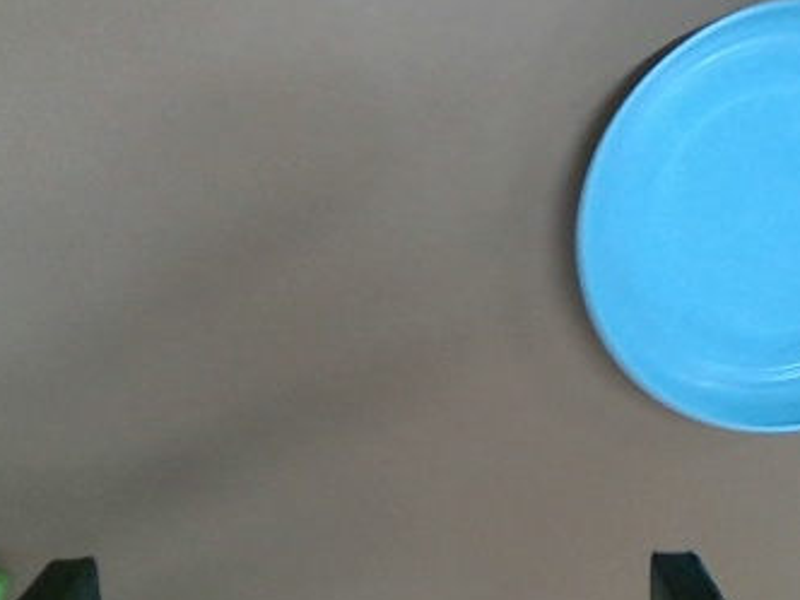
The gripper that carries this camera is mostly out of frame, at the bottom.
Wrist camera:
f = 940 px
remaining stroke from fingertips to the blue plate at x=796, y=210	270 mm.
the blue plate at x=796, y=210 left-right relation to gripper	Right.
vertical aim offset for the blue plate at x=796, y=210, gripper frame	Up 39 mm.
